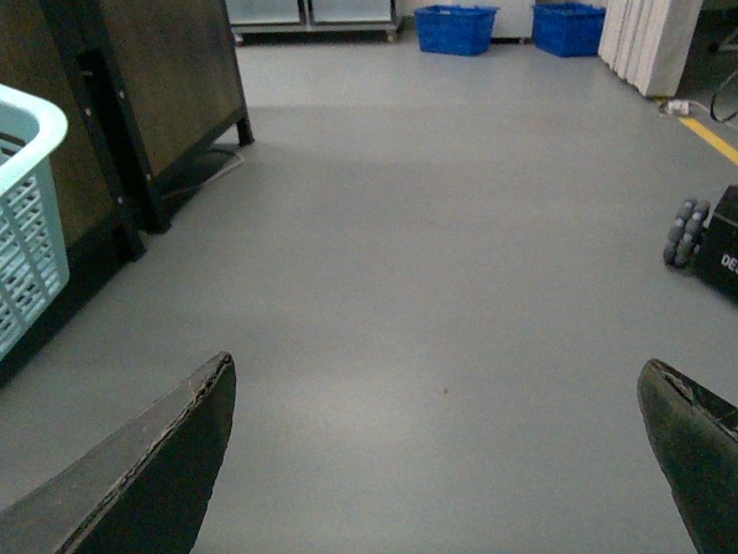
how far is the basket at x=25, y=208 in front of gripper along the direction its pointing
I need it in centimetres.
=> 28.3 centimetres
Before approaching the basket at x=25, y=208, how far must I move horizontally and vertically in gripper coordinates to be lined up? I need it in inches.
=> 12.1 inches to the left, 3.5 inches down
